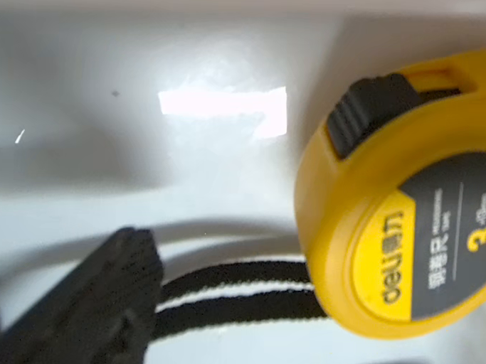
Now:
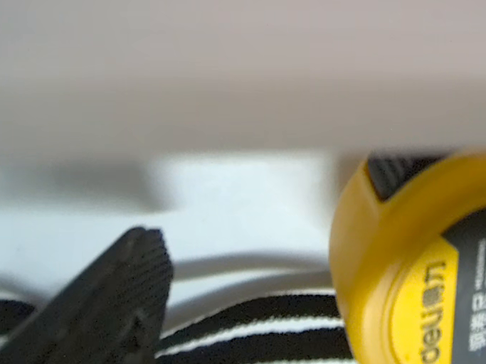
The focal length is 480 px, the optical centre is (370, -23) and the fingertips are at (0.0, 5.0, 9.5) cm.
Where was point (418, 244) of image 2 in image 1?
[377, 196]
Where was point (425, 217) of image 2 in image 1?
[383, 172]
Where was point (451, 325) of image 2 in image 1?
[410, 268]
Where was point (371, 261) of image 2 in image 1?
[332, 213]
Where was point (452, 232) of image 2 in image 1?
[409, 184]
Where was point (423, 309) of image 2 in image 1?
[383, 255]
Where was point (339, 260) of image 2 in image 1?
[301, 215]
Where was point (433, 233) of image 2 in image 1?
[391, 185]
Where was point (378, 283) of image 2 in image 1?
[339, 231]
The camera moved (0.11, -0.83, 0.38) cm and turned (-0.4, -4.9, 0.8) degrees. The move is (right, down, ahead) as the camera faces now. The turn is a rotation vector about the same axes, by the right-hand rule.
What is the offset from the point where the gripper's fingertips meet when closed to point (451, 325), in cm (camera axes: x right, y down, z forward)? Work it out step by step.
Same point in image 1: (410, 268)
Lens distortion: small
Corrected for the turn = (410, 268) rotated by (0.4, 4.9, -0.8) degrees = (456, 266)
Disparity in y = 266 − 325 = -59 px
Pixels from centre = 266 − (-23) = 289 px
Depth = (focal length × move down − pixels from centre × move ahead) ÷ disparity = (480 × (-0.83) − 289 × 0.38) ÷ (-59) = (-398.4 − 109.82) ÷ (-59) = -508.22 ÷ (-59) = 8.6 cm
Right of the camera ≈ 1.5 cm
Down from the camera ≈ 5.8 cm
Offset = (right, down, depth) − fingertips = (1.5, 5.8, 8.6) − (0.0, 5.0, 9.5) = (1.5, 0.8, -0.9) cm
Between the fingers? yes
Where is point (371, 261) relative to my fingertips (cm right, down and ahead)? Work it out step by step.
Same point in image 1: (332, 213)
Lens distortion: small
Corrected for the turn = (332, 213) rotated by (0.4, 4.9, -0.8) degrees = (376, 208)
Disparity in y = 208 − 261 = -53 px
Pixels from centre = 208 − (-23) = 231 px
Depth = (focal length × move down − pixels from centre × move ahead) ÷ disparity = (480 × (-0.83) − 231 × 0.38) ÷ (-53) = (-398.4 − 87.78) ÷ (-53) = -486.18 ÷ (-53) = 9.2 cm
Right of the camera ≈ 0.0 cm
Down from the camera ≈ 5.1 cm
Offset = (right, down, depth) − fingertips = (0.0, 5.1, 9.2) − (0.0, 5.0, 9.5) = (0.0, 0.1, -0.3) cm
Between the fingers? yes
